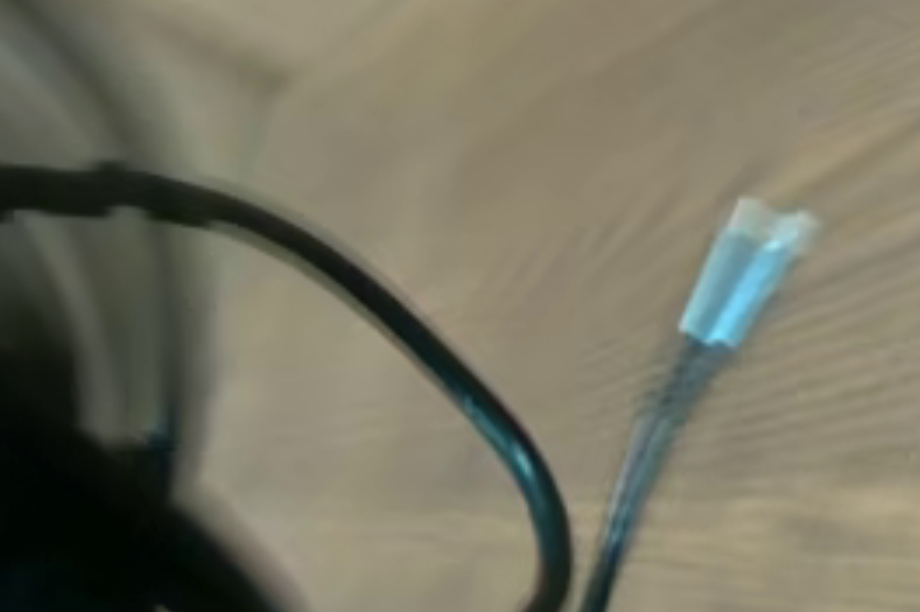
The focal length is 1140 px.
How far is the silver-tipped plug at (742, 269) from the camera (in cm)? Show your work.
Physical span ≈ 5.5 cm
Opposite edges: (695, 341), (780, 213)
Apparent span = sqrt((780 - 695)^2 + (341 - 213)^2) = 154 px
Depth = focal length * physical span / apparent span = 1140 * 5.5 / 154 = 40.7 cm
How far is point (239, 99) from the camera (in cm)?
101.1
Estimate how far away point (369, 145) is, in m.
0.774
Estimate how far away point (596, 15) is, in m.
0.562
